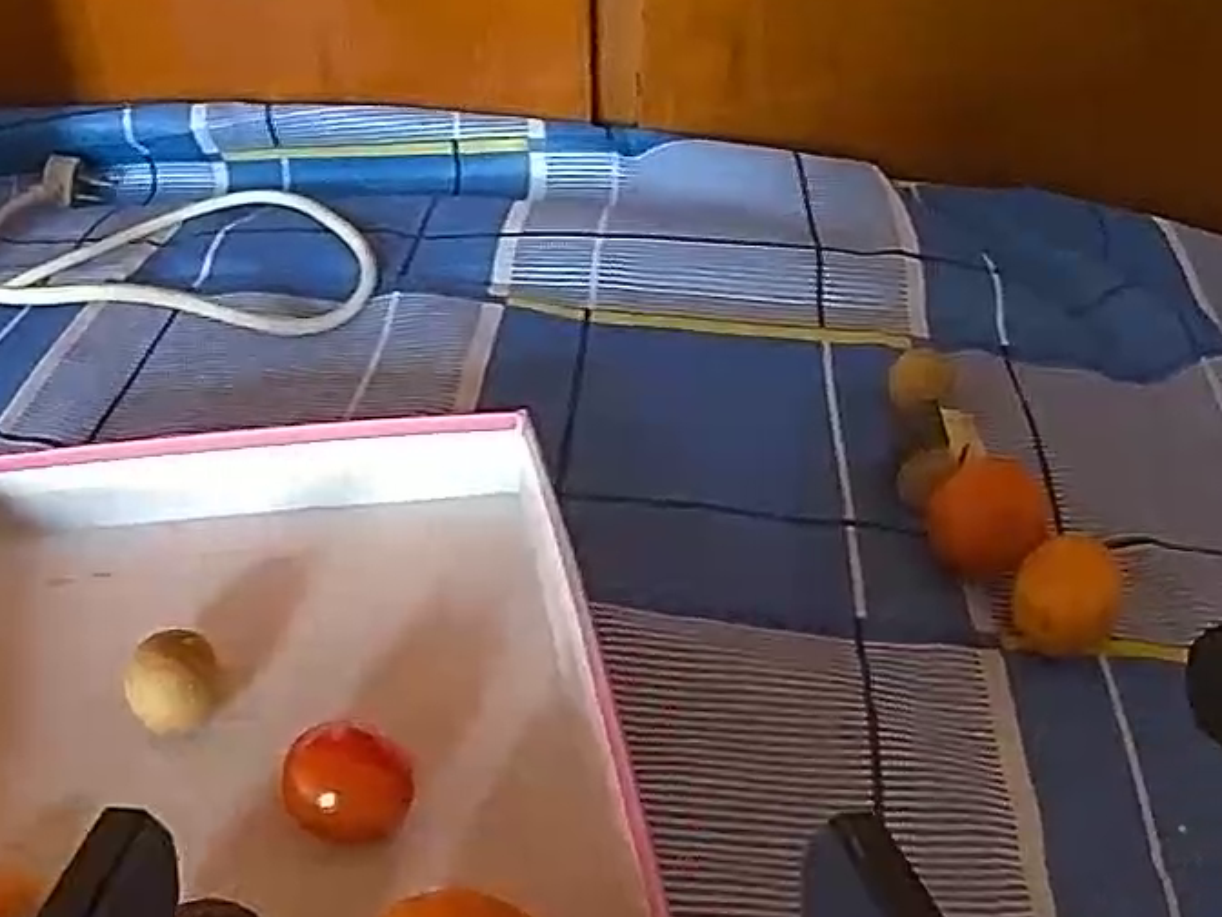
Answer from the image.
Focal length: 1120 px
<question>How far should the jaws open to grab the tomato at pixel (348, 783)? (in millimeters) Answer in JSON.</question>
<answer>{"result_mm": 30}</answer>
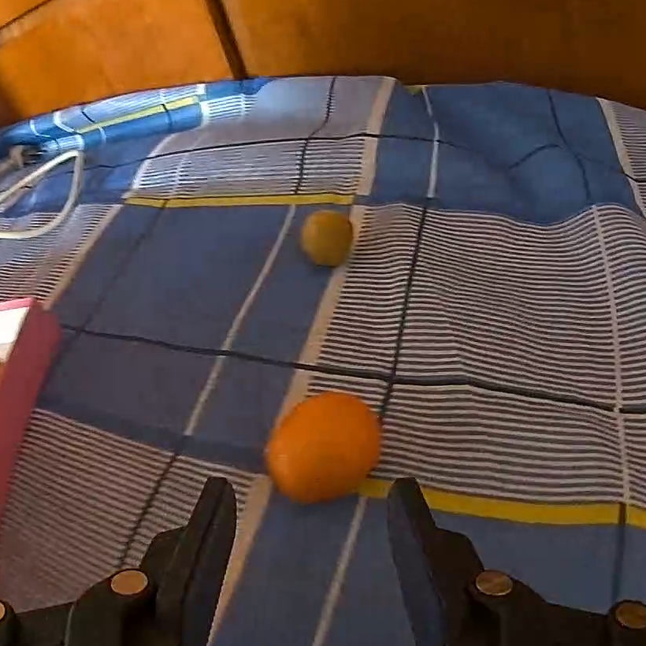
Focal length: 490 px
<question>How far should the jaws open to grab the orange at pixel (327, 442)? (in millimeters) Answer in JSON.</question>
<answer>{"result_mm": 40}</answer>
